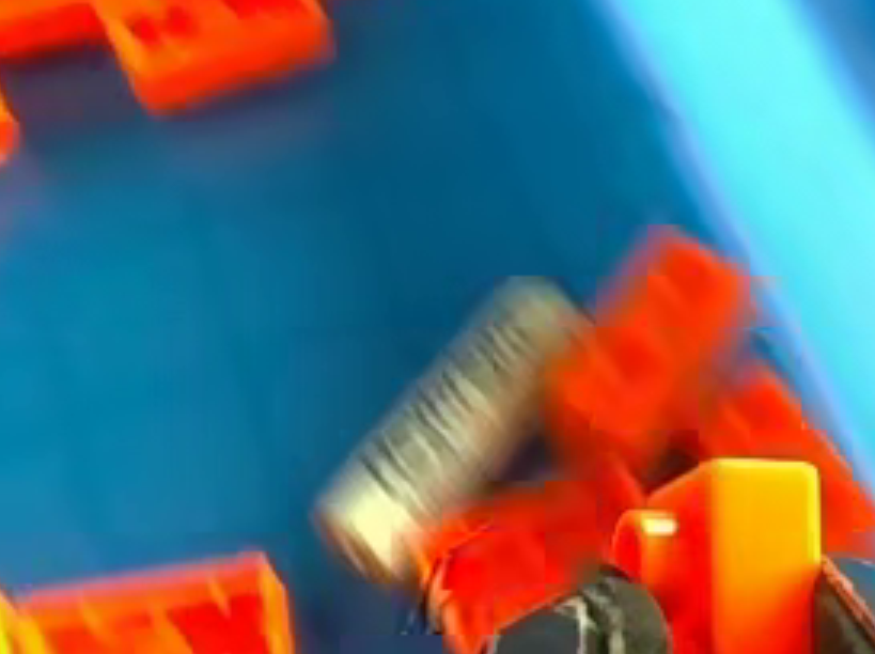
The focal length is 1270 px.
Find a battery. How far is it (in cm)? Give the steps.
Position in the image: (440, 421)
Opposite edges: (346, 555), (569, 299)
Apparent span = √((569 − 346)² + (555 − 299)²) = 340 px
Real span ≈ 4.8 cm
Depth = focal length × real span / apparent span = 1270 × 4.8 / 340 = 17.9 cm
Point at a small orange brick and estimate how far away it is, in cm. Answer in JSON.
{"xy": [751, 642], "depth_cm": 9.4}
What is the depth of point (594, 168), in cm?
20.6
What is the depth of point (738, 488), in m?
0.096
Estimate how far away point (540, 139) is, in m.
0.208
